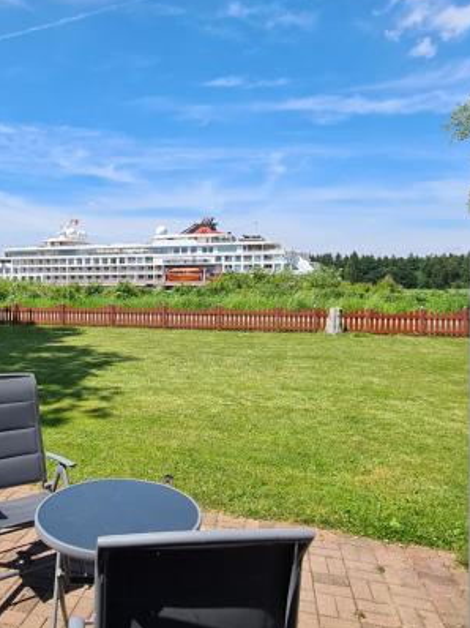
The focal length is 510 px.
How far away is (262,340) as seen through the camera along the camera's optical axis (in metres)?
16.1

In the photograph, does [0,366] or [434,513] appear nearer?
[434,513]

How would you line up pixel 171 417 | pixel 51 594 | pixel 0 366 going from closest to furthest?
pixel 51 594 < pixel 171 417 < pixel 0 366

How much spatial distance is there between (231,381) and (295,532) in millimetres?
8484

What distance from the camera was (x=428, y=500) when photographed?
4773mm

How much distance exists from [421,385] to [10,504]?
8.27 m

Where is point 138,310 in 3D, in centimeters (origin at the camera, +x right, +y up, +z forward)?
(-392, 18, 1979)

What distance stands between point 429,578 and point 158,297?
21.1 meters

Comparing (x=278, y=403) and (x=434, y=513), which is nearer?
(x=434, y=513)

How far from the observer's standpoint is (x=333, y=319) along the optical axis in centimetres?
1759

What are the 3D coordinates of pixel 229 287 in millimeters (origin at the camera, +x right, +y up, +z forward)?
(-484, 1389, 26555)

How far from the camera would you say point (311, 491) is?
4.74m

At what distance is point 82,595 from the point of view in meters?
2.95

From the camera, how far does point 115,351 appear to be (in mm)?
13169

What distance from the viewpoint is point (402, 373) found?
36.6ft

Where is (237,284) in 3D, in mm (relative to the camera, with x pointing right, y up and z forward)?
(-87, 1588, 27217)

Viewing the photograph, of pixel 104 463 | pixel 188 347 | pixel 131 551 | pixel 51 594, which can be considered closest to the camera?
pixel 131 551

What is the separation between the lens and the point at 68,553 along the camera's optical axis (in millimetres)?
2062

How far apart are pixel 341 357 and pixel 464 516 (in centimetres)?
854

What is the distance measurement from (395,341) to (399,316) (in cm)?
193

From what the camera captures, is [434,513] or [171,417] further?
[171,417]

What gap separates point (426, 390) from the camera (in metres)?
9.54

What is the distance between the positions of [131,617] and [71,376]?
28.7ft
